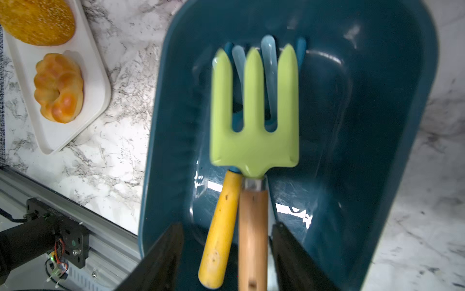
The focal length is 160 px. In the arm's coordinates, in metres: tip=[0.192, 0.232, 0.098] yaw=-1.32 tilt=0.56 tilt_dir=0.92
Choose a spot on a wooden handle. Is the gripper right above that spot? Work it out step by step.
Wooden handle: at (254, 200)
Going straight down, the gripper lands at: (244, 208)
Offset right in the picture ~ 0.008 m
Offset up in the picture ~ 0.006 m
Picture right, in the arm's axes = (cos(yaw), sin(yaw)) = (cos(-1.32), sin(-1.32)) = (0.248, -0.969)
Picture up, in the arm's axes = (-sin(yaw), cos(yaw)) = (0.969, 0.248)
Move = offset right * picture right + offset up * picture up = 0.008 * (0.248, -0.969) + 0.006 * (0.969, 0.248) = (0.008, -0.006) m
Goal = tip + move = (0.192, 0.232) + (0.008, -0.006) = (0.200, 0.226) m
Length of the move = sqrt(0.008**2 + (-0.006)**2) = 0.010 m
Lined up (within 0.02 m)? 0.010 < 0.02, so yes
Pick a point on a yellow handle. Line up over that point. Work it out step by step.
Yellow handle: at (213, 263)
Going straight down, the gripper lands at: (244, 208)
Offset right in the picture ~ -0.026 m
Offset up in the picture ~ -0.049 m
Picture right, in the arm's axes = (cos(yaw), sin(yaw)) = (cos(-1.32), sin(-1.32)) = (0.248, -0.969)
Picture up, in the arm's axes = (-sin(yaw), cos(yaw)) = (0.969, 0.248)
Move = offset right * picture right + offset up * picture up = -0.026 * (0.248, -0.969) + (-0.049) * (0.969, 0.248) = (-0.054, 0.013) m
Goal = tip + move = (0.192, 0.232) + (-0.054, 0.013) = (0.138, 0.245) m
Length of the move = sqrt((-0.054)**2 + 0.013**2) = 0.056 m
Lined up before moving (within 0.02 m)? 0.056 >= 0.02, so no
